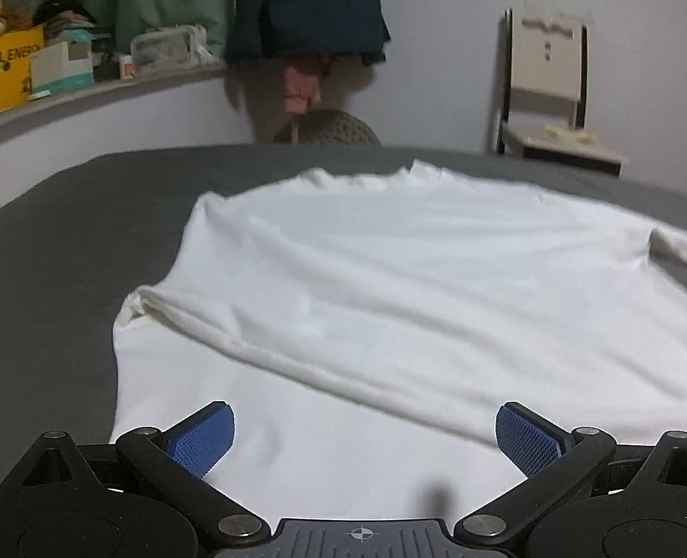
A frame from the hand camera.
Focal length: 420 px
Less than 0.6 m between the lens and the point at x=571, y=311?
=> Yes
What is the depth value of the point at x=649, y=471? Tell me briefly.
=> 0.065 m.
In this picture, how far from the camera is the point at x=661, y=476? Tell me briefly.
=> 0.065 m, roughly.
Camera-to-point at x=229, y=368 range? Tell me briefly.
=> 0.230 m.
